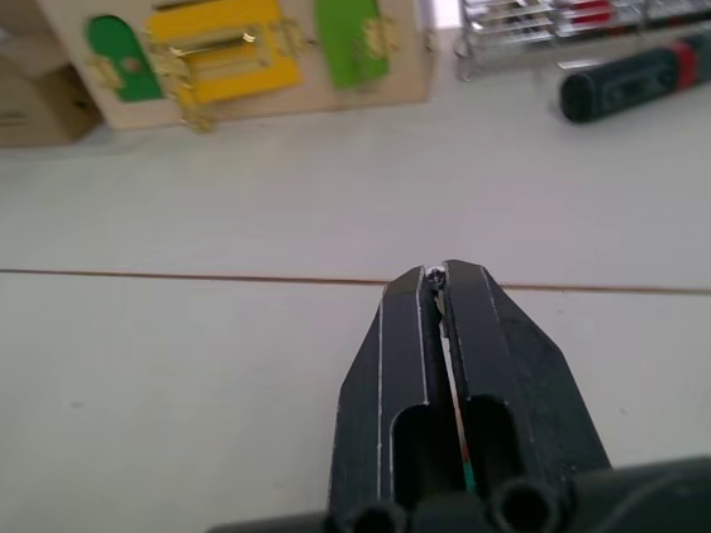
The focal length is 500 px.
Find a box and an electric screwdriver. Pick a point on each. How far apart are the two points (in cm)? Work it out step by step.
Box: pixel (39, 101), depth ≈ 42.0 cm
Electric screwdriver: pixel (612, 87), depth ≈ 30.1 cm
Gap in the image plane ≈ 44.0 cm
Depth gap = 42.0 - 30.1 = 11.9 cm
Straight-line distance = √(gap in the image plane² + depth gap²) = √(44.0² + 11.9²) = 45.6 cm
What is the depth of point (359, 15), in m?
0.349
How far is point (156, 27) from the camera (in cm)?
37.1
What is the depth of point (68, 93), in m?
0.433
